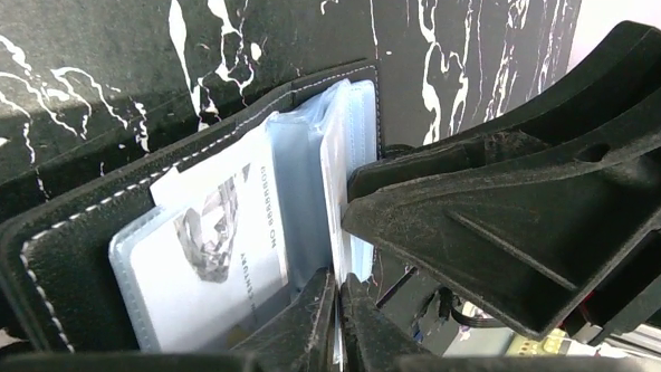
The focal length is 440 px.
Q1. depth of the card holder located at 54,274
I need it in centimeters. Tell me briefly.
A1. Its depth is about 8.0 centimetres.

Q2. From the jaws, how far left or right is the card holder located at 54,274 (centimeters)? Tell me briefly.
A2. It comes to 5.1 centimetres to the left.

